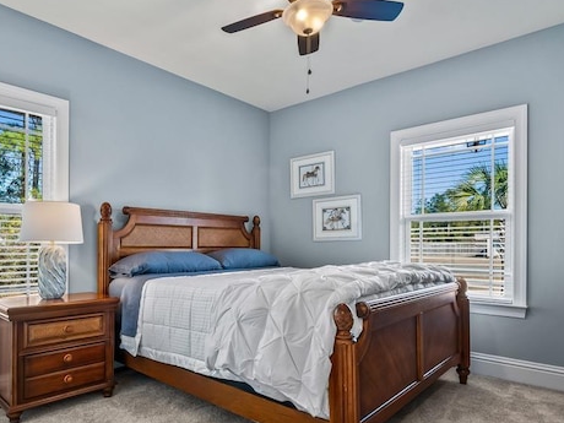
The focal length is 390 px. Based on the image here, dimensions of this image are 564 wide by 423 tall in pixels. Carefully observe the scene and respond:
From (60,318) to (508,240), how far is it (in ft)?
11.0

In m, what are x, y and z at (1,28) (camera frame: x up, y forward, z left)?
(1.25, 2.69, 1.93)

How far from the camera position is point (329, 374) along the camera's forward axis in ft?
5.29

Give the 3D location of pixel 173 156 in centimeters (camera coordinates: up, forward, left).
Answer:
(53, 380, 106)

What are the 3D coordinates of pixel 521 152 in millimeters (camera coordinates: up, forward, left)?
(442, 3143, -1839)

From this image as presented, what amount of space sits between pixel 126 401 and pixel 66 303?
78 cm

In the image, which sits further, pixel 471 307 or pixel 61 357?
pixel 471 307

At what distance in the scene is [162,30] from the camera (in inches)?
119

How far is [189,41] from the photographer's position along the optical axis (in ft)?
10.5

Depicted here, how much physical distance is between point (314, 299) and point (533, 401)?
198cm

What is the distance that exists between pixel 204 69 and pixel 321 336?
2.92m

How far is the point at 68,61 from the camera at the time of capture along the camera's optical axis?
3.05 metres

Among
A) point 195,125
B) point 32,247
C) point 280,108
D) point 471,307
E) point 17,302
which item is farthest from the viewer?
point 280,108

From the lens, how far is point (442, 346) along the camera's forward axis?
8.57 feet

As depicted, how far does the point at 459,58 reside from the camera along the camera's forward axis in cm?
354

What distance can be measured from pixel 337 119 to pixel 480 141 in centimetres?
142

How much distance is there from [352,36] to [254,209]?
2183 millimetres

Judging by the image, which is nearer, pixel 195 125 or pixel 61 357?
pixel 61 357

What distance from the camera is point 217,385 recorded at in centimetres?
210

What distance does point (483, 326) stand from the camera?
3.23 metres

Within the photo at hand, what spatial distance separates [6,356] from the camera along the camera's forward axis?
2228 mm

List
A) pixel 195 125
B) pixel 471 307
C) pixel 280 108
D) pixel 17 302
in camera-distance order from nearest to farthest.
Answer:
pixel 17 302 → pixel 471 307 → pixel 195 125 → pixel 280 108

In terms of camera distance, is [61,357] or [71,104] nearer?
[61,357]
